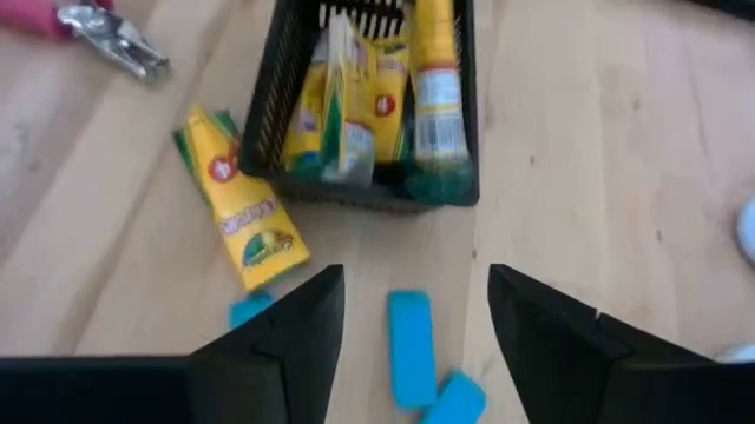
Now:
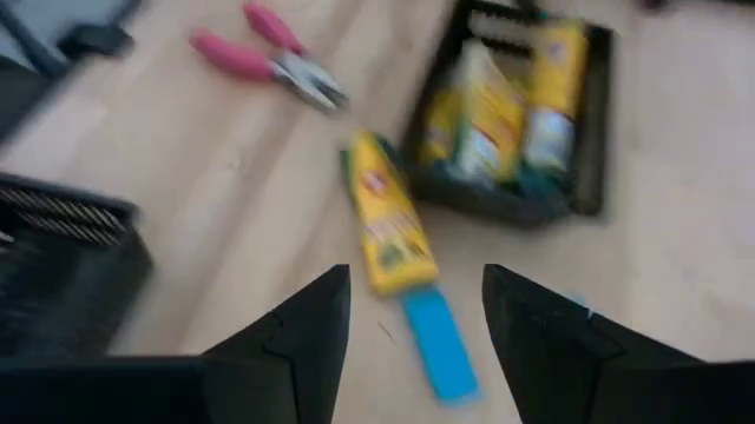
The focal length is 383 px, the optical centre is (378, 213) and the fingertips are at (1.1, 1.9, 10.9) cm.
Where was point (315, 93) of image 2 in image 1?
[121, 57]
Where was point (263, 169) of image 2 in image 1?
[56, 152]
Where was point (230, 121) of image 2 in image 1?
[5, 90]
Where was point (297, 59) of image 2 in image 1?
[97, 13]
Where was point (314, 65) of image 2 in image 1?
[122, 22]
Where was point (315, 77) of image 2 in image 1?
[123, 36]
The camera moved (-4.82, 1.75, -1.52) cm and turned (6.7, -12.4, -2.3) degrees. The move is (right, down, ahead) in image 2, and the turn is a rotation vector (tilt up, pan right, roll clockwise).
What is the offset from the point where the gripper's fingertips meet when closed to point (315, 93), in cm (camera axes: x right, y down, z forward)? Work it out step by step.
Match in image 1: (121, 57)
Lens distortion: small
Corrected for the turn = (121, 57) rotated by (-6.7, 12.4, 2.3) degrees = (239, 113)
Parallax in x = 239 − 315 = -76 px
Pixels from centre = 239 − 378 = -139 px
Depth = (focal length × move right − pixels from centre × move ahead) ÷ parallax = (383 × (-4.82) − (-139) × (-1.52)) ÷ (-76) = (-1846.06 − 211.28) ÷ (-76) = -2057.34 ÷ (-76) = 27.1 cm
Right of the camera = (x − centre x) × depth ÷ focal length = (315 − 378) × 27.1 ÷ 383 = -4.5 cm
Down from the camera = (y − centre y) × depth ÷ focal length = (93 − 213) × 27.1 ÷ 383 = -8.5 cm
Offset = (right, down, depth) − fingertips = (-4.5, -8.5, 27.1) − (1.1, 1.9, 10.9) = (-5.6, -10.4, 16.2) cm
Between the fingers? no
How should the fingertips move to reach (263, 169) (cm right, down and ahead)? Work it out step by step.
Match in image 1: (56, 152)
Lens distortion: small
Corrected for the turn = (56, 152) rotated by (-6.7, 12.4, 2.3) degrees = (181, 193)
Parallax in x = 181 − 263 = -82 px
Pixels from centre = 181 − 378 = -197 px
Depth = (focal length × move right − pixels from centre × move ahead) ÷ parallax = (383 × (-4.82) − (-197) × (-1.52)) ÷ (-82) = (-1846.06 − 299.44) ÷ (-82) = -2145.5 ÷ (-82) = 26.2 cm
Right of the camera = (x − centre x) × depth ÷ focal length = (263 − 378) × 26.2 ÷ 383 = -7.9 cm
Down from the camera = (y − centre y) × depth ÷ focal length = (169 − 213) × 26.2 ÷ 383 = -3.0 cm
Offset = (right, down, depth) − fingertips = (-7.9, -3.0, 26.2) − (1.1, 1.9, 10.9) = (-9.0, -4.9, 15.3) cm
Between the fingers? no
